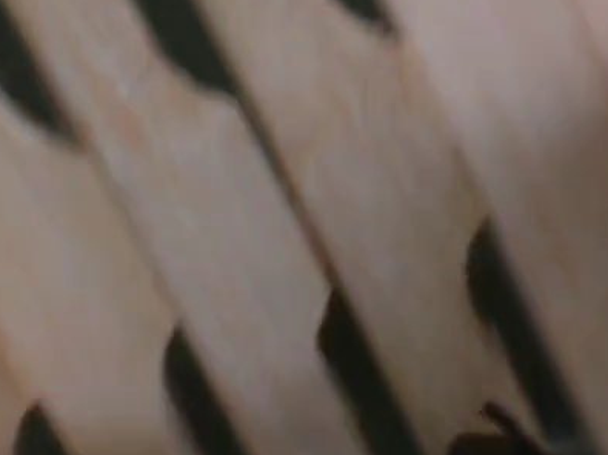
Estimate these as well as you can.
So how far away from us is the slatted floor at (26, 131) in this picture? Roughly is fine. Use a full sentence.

The slatted floor at (26, 131) appears at a camera distance of 12 cm.

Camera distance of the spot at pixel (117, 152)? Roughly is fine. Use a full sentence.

The depth of the spot at pixel (117, 152) is 12 cm.

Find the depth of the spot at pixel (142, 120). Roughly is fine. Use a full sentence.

Along the camera's viewing axis, the spot at pixel (142, 120) is 12 cm out.

